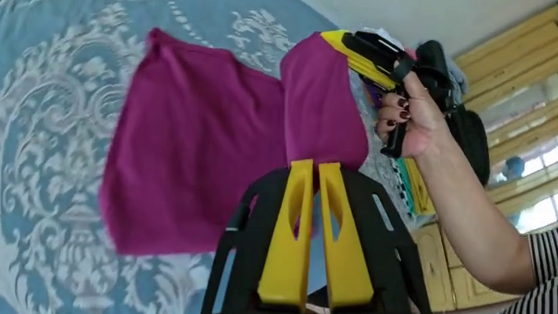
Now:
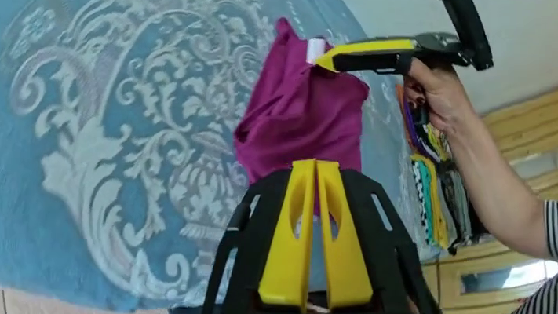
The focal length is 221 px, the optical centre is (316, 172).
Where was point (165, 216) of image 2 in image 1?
[59, 294]
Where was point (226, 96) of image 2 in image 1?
[84, 160]
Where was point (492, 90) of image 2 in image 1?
[460, 30]
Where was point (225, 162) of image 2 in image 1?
[95, 230]
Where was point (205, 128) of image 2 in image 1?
[70, 204]
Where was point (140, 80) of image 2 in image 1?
[15, 183]
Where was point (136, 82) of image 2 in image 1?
[12, 186]
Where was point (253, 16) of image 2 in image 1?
[115, 44]
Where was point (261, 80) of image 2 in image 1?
[123, 119]
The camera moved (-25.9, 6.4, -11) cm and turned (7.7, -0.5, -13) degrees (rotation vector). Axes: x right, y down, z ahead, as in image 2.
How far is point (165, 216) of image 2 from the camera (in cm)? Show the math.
In image 1: (59, 294)
Lens distortion: too large to triangulate
Depth by eye ≈ 26.0 cm
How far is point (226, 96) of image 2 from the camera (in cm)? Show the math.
In image 1: (84, 160)
Lens distortion: too large to triangulate
Depth by eye ≈ 40.8 cm
